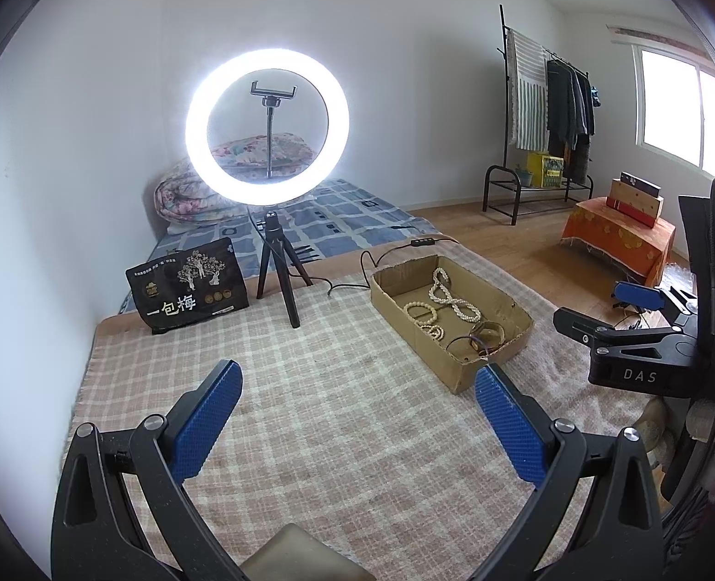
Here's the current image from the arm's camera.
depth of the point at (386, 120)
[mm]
1587
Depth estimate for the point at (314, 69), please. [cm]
32.5
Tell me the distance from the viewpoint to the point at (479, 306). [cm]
48.7
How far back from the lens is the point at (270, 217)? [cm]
46.0
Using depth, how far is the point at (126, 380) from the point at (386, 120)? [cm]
185.6
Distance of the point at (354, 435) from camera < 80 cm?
yes
